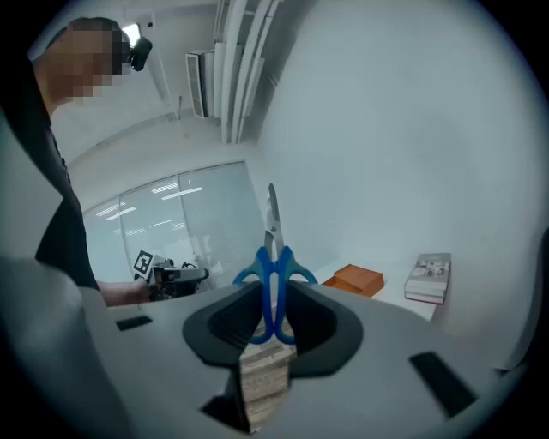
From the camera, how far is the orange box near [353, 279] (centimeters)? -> 54.7 cm
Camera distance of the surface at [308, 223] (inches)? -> 53.0 in
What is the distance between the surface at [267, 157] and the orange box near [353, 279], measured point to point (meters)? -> 1.810 m
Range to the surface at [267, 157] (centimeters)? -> 180.7 cm
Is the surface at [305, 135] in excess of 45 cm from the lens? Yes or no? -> Yes
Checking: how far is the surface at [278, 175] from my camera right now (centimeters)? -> 164.2 cm
